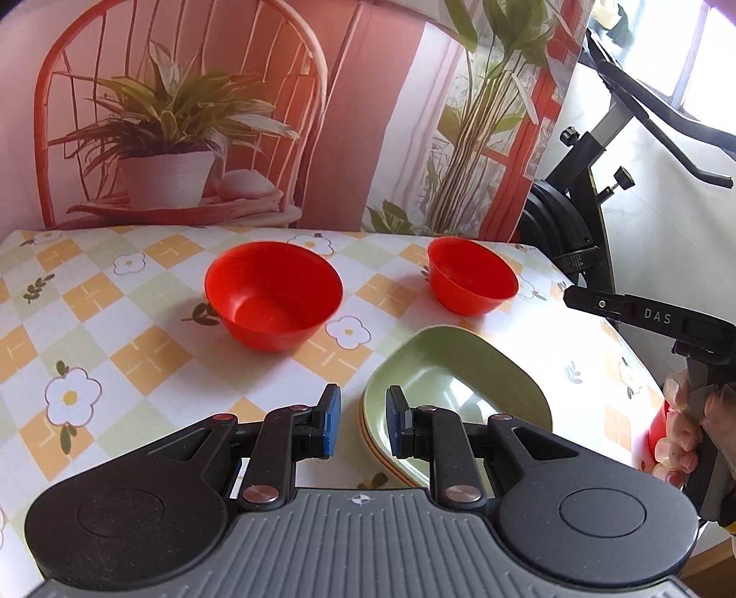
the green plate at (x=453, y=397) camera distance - 28.9 cm
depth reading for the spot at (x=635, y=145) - 69.3 cm
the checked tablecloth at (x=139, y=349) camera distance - 25.2 cm
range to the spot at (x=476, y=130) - 54.7 cm
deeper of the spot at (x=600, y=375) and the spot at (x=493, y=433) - the spot at (x=600, y=375)
